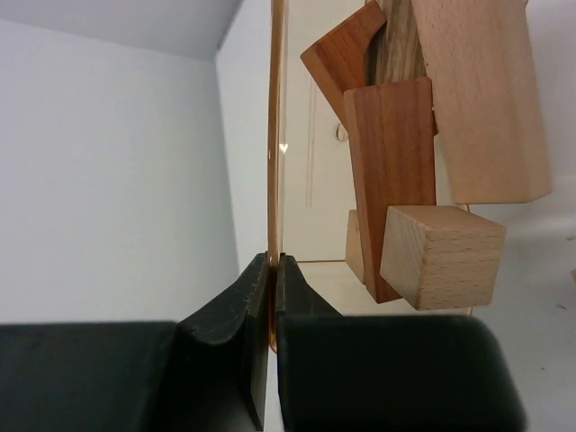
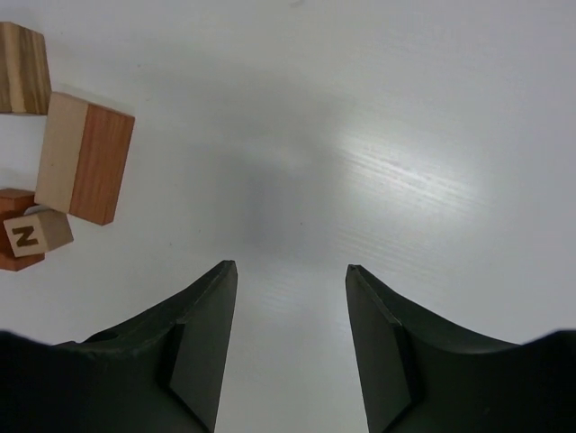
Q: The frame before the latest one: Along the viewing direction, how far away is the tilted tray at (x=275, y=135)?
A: Looks like 0.164 meters.
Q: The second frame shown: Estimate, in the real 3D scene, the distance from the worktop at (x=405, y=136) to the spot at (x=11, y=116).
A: 0.311 meters or so.
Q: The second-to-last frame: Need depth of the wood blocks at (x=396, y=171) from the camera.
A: Close to 0.118 meters.
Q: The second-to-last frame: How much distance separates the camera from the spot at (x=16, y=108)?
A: Approximately 0.538 meters.
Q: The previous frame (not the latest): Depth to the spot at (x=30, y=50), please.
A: The spot at (x=30, y=50) sits about 0.565 meters away.
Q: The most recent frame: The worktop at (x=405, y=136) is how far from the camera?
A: Somewhere near 0.265 meters.
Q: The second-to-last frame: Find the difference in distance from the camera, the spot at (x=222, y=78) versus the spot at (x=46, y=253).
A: Estimated 0.118 meters.
